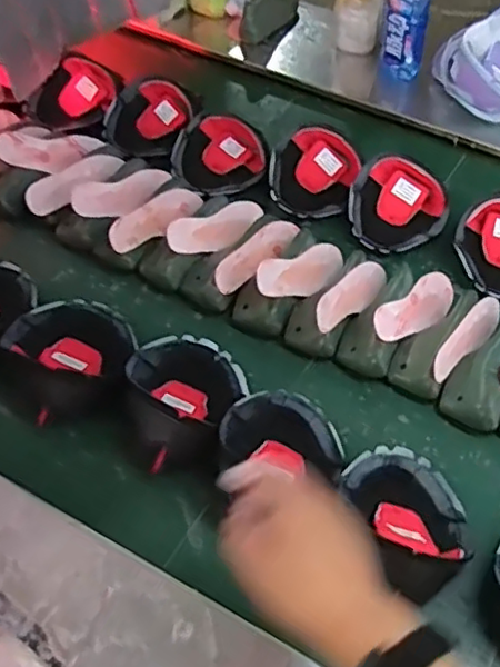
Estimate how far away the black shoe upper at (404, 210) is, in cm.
92.6
